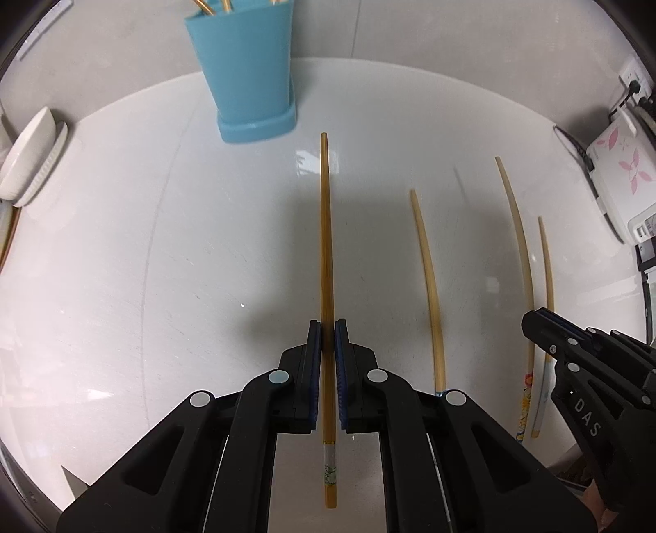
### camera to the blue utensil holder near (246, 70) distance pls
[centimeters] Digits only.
14.2

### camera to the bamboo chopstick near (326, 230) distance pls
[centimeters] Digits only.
18.3

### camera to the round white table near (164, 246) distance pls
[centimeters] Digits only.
18.0

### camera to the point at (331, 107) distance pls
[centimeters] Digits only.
23.2

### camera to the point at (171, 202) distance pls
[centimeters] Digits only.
19.1

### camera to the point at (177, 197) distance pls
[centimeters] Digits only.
19.3

